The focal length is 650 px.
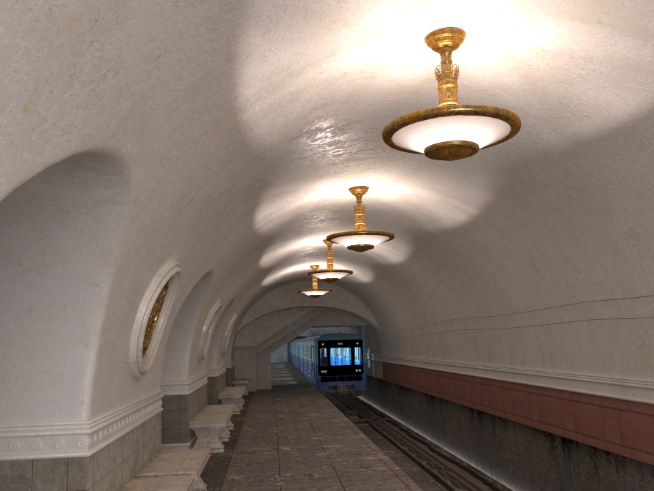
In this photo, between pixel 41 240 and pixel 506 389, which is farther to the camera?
pixel 506 389

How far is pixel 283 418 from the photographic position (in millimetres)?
15282

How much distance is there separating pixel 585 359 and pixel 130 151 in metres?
6.96

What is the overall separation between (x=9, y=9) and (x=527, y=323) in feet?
31.0

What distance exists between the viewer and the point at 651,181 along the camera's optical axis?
19.2 feet

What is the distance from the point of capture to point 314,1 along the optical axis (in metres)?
3.89

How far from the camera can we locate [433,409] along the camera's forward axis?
1724cm

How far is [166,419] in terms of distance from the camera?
35.0ft

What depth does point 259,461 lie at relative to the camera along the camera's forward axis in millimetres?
9833

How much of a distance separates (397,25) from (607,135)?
2.38 m

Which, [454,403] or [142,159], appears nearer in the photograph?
[142,159]

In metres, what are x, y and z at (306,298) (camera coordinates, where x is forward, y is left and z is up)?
(23.70, 0.75, -1.95)

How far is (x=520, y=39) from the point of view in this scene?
4.87 m

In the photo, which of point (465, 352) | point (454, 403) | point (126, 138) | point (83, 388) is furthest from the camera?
point (454, 403)

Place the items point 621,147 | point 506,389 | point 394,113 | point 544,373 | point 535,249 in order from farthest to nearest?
point 506,389, point 544,373, point 535,249, point 394,113, point 621,147

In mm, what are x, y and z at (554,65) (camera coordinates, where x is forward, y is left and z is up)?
(5128, -1808, 1425)

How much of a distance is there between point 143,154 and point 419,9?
2.09m

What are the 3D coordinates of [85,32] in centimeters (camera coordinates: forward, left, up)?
(261, 97, 85)

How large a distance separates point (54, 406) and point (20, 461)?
447 millimetres

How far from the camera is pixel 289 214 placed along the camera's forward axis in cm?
1032

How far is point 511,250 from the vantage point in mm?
9518

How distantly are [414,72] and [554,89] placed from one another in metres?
1.20

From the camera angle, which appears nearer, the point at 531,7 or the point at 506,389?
the point at 531,7
